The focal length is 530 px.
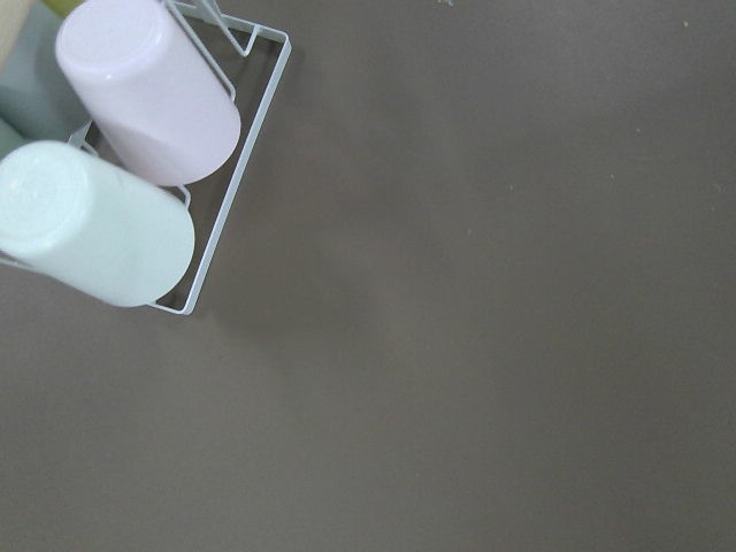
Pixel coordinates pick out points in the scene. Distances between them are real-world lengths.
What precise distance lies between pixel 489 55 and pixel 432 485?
322 mm

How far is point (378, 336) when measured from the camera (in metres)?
0.384

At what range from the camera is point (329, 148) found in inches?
16.00

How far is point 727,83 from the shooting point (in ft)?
1.330

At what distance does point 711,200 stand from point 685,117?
6.6 cm

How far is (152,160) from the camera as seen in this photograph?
0.953ft

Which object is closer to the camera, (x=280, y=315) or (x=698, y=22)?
(x=280, y=315)

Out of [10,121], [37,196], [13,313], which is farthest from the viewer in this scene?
[13,313]

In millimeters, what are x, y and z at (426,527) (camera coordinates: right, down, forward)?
(39, 169, 364)

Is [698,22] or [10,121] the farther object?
[698,22]

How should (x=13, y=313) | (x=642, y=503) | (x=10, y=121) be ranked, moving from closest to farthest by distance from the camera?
(x=10, y=121), (x=642, y=503), (x=13, y=313)

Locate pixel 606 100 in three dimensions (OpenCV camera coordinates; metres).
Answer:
(0.181, -0.136, 0.406)

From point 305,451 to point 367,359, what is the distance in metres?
0.077

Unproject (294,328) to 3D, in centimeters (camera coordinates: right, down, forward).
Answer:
(-5.3, 3.6, 38.7)

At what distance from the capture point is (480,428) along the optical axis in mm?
373

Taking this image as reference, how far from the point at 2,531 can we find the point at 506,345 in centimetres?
37.7

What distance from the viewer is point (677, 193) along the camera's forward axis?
394mm

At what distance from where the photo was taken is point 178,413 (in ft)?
1.246

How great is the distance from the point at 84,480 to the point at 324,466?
0.556 feet

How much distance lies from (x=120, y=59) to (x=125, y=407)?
24.3cm

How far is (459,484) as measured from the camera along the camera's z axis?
0.368m

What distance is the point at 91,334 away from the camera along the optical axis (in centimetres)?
39.0

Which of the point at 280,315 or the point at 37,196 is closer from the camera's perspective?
the point at 37,196
